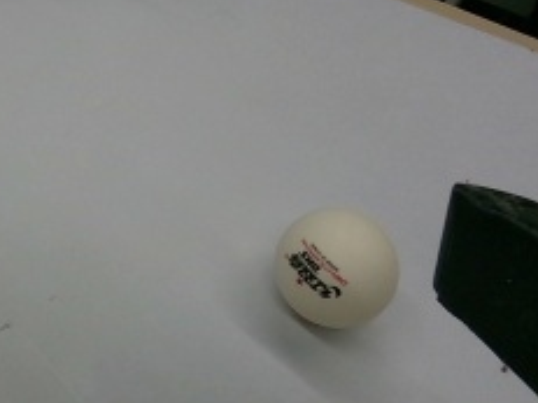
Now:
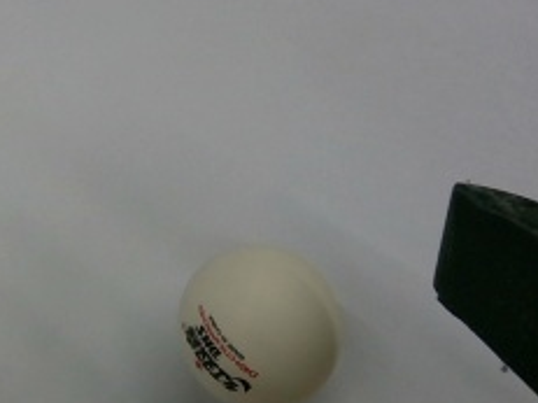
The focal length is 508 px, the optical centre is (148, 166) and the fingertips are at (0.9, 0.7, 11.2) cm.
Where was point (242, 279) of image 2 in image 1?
[334, 221]
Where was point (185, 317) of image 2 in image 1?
[286, 250]
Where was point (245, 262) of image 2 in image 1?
[331, 215]
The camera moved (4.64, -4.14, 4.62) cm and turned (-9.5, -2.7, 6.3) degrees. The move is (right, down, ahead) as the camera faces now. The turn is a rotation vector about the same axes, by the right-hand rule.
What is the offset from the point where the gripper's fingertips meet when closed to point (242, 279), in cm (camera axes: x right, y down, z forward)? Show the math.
Same point in image 1: (334, 221)
Lens distortion: small
With the camera's turn undone = (334, 221) rotated by (9.5, 2.7, -6.3) degrees = (362, 114)
Disparity in y = 114 − 279 = -165 px
Pixels from centre = 114 − 166 = -52 px
Depth = (focal length × move down − pixels from centre × move ahead) ÷ disparity = (508 × (-4.14) − (-52) × 4.62) ÷ (-165) = (-2103.12 − (-240.24)) ÷ (-165) = -1862.88 ÷ (-165) = 11.3 cm
Right of the camera = (x − centre x) × depth ÷ focal length = (242 − 148) × 11.3 ÷ 508 = 2.1 cm
Down from the camera = (y − centre y) × depth ÷ focal length = (279 − 166) × 11.3 ÷ 508 = 2.5 cm
From the fingertips = (right, down, depth) − fingertips = (2.1, 2.5, 11.3) − (0.9, 0.7, 11.2) = (1.2, 1.8, 0.1) cm
Between the fingers? maybe
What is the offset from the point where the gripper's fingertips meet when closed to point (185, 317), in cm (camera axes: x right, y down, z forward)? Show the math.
Same point in image 1: (286, 250)
Lens distortion: small
With the camera's turn undone = (286, 250) rotated by (9.5, 2.7, -6.3) degrees = (314, 149)
Disparity in y = 149 − 317 = -168 px
Pixels from centre = 149 − 166 = -17 px
Depth = (focal length × move down − pixels from centre × move ahead) ÷ disparity = (508 × (-4.14) − (-17) × 4.62) ÷ (-168) = (-2103.12 − (-78.54)) ÷ (-168) = -2024.58 ÷ (-168) = 12.1 cm
Right of the camera = (x − centre x) × depth ÷ focal length = (185 − 148) × 12.1 ÷ 508 = 0.9 cm
Down from the camera = (y − centre y) × depth ÷ focal length = (317 − 166) × 12.1 ÷ 508 = 3.6 cm
From the fingertips = (right, down, depth) − fingertips = (0.9, 3.6, 12.1) − (0.9, 0.7, 11.2) = (0.0, 2.9, 0.9) cm
Between the fingers? no
